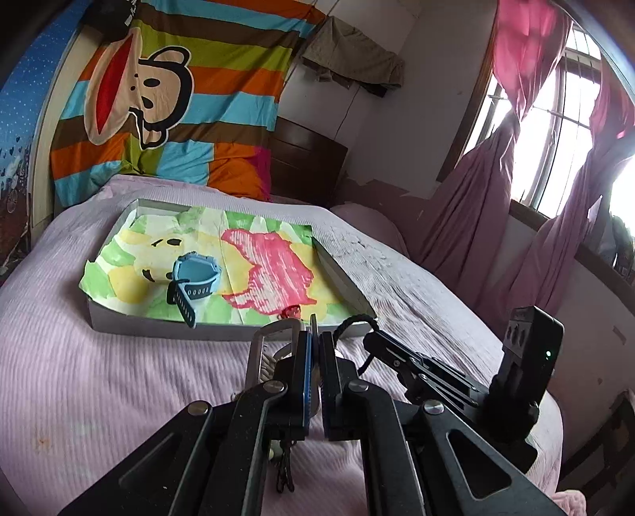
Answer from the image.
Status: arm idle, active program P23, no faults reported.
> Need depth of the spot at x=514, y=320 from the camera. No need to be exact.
14cm
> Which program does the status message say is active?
Program P23
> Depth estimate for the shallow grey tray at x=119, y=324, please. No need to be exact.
16cm
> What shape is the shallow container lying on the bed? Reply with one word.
Rectangular
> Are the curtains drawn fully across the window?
No, they're pulled apart.
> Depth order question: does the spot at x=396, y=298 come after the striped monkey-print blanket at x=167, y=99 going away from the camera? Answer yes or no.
no
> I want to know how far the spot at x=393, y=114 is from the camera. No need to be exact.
143cm
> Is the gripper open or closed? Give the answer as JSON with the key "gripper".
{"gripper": "closed"}
